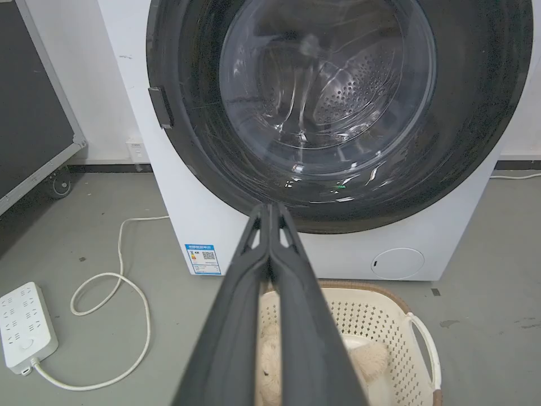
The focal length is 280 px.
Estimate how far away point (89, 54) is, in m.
0.92
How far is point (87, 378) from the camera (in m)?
0.54
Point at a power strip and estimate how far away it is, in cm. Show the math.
Location: (30, 341)
Opposite edges: (1, 337), (50, 321)
Apparent size = √((50 − 1)² + (337 − 321)²) = 52 px
Actual size ≈ 11.2 cm
Depth = focal length × actual size ÷ apparent size = 280 × 11.2 ÷ 52 = 60.3 cm
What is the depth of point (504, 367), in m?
0.51
